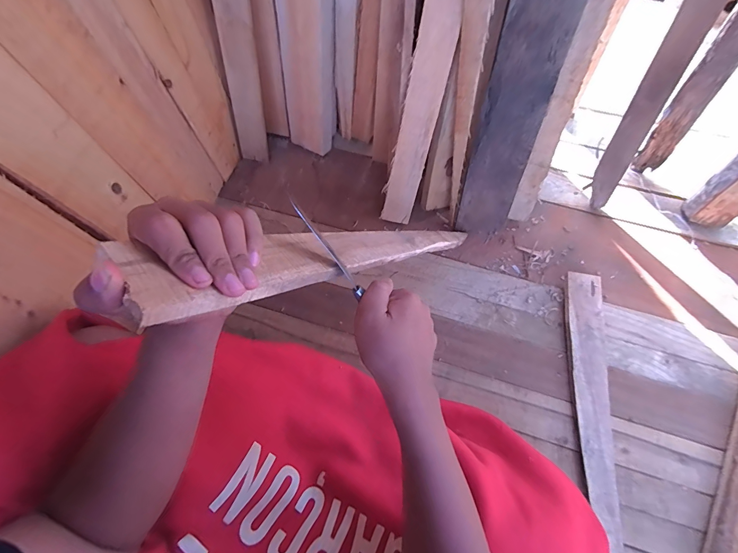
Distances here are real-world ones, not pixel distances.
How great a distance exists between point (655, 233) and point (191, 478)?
2.978 ft

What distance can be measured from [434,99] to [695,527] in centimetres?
74.1

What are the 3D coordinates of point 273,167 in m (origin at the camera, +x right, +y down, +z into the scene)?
(-0.211, -0.240, 0.766)

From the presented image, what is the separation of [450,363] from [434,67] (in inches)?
18.62

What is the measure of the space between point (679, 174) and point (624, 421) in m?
0.574

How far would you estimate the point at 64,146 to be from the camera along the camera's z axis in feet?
1.339

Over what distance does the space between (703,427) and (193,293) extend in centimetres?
77.9

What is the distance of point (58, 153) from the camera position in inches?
15.81

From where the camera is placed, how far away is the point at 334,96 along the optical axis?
729 millimetres

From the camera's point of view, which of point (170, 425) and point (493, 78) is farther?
point (493, 78)

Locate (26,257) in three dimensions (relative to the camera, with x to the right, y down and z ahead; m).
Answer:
(-0.387, -0.022, 0.390)

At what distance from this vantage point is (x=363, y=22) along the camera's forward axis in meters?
0.615

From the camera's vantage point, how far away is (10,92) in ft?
1.131

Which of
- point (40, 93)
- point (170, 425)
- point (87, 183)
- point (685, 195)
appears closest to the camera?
point (170, 425)

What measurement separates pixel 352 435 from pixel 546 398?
0.337 metres

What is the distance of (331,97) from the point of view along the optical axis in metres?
0.698

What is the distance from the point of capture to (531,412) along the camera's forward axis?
0.580m

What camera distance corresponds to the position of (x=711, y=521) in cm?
51.6

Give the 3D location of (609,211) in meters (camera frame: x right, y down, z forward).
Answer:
(0.501, -0.136, 0.739)

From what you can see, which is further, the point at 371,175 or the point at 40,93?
the point at 371,175

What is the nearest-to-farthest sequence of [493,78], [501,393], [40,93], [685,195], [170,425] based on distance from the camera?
[170,425] < [40,93] < [493,78] < [501,393] < [685,195]

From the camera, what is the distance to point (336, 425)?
48.7cm

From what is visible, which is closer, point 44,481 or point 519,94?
point 44,481
